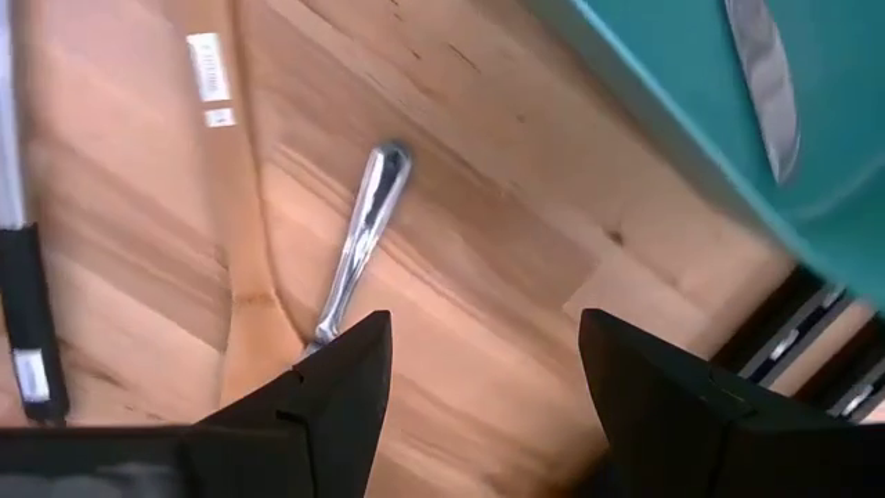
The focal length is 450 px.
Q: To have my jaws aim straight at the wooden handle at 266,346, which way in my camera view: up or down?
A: down
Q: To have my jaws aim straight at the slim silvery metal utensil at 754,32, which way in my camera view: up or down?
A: up
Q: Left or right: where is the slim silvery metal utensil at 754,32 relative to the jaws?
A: right
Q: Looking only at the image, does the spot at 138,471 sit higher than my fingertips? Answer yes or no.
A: no
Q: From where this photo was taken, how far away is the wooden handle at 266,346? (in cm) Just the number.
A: 24.8
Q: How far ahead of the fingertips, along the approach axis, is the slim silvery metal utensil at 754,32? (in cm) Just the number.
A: 13.6
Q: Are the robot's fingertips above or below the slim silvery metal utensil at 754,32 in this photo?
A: below
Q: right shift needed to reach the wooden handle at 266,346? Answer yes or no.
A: no
